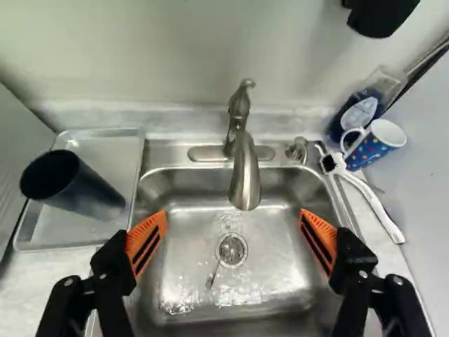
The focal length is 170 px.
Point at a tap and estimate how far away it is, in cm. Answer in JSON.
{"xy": [243, 193], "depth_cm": 24.5}
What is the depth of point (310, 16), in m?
0.32
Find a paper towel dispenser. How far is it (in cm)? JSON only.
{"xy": [376, 19], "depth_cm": 24.2}
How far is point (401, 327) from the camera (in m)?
0.08
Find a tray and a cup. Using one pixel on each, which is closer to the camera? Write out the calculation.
Tray: pixel (113, 151), depth ≈ 47.0 cm
Cup: pixel (382, 137), depth ≈ 40.7 cm
Comparison: 40.7 < 47.0
Answer: cup
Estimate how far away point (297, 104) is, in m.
0.50
